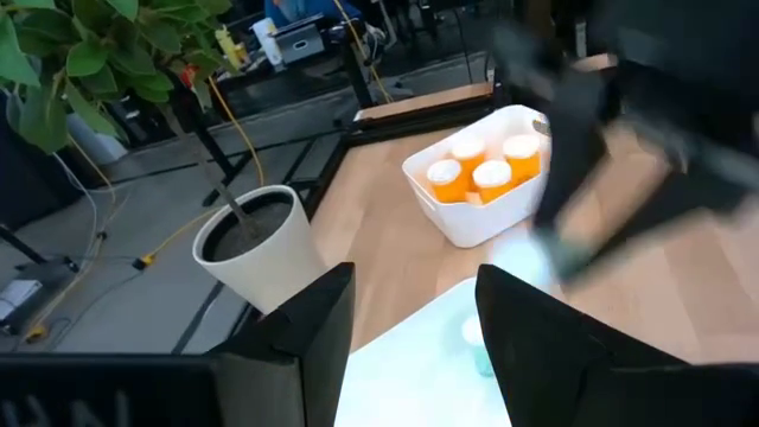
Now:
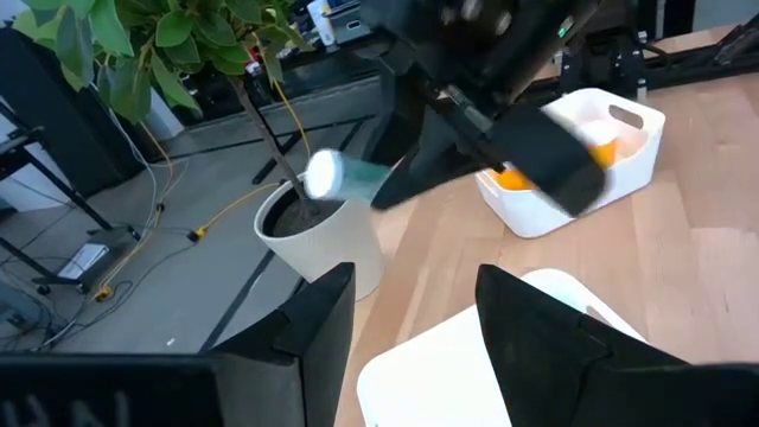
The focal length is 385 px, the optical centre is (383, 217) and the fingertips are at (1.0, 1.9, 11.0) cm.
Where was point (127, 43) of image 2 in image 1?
[34, 72]
